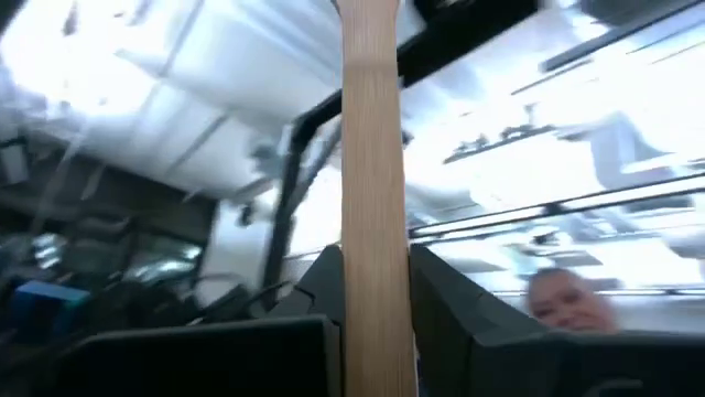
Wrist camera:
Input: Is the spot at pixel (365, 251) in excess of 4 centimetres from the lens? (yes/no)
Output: yes
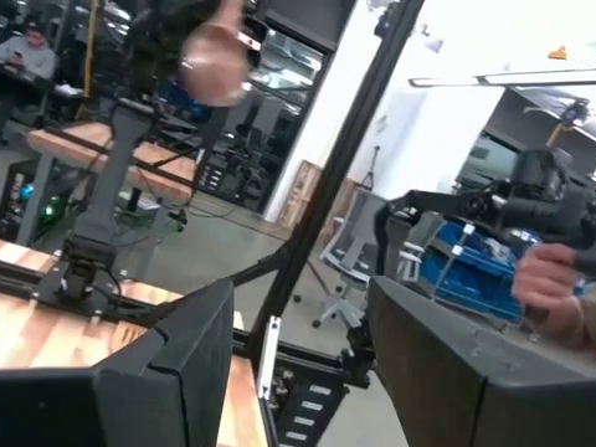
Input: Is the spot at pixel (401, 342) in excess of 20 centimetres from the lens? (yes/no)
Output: no
